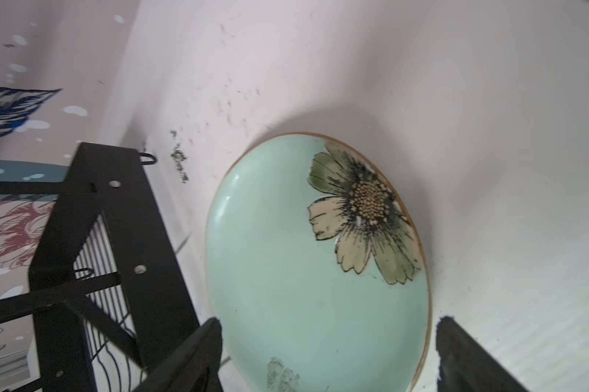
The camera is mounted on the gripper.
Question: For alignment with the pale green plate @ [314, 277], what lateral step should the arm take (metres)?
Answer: left 0.010

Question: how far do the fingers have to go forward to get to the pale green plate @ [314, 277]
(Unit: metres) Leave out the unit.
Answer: 0.079

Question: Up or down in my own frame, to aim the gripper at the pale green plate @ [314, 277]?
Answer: down

